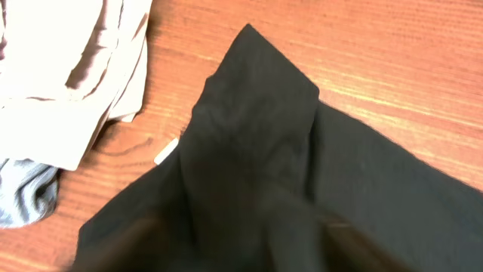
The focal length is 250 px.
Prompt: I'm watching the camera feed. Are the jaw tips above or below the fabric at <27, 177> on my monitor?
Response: below

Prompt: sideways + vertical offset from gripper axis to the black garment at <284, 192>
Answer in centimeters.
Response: right: 4 / down: 6

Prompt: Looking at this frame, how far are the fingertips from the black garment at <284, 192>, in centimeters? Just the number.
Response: 12

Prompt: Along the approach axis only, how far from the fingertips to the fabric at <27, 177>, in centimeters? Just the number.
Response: 8

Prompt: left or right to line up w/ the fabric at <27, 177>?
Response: left

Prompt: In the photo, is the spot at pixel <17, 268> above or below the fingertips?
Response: below

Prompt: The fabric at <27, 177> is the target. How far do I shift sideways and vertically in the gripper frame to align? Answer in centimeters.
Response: left: 16 / down: 3

